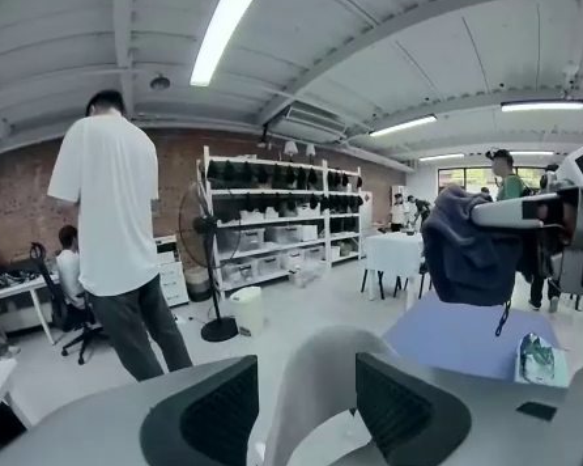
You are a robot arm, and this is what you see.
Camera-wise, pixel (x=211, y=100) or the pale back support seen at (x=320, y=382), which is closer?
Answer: pale back support seen at (x=320, y=382)
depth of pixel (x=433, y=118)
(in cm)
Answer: 239.5
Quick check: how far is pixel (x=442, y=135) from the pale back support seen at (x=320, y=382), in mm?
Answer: 5341
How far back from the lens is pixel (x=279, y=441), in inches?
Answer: 11.2
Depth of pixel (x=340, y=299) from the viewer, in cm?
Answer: 234.7
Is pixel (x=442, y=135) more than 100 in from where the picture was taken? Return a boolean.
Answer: true
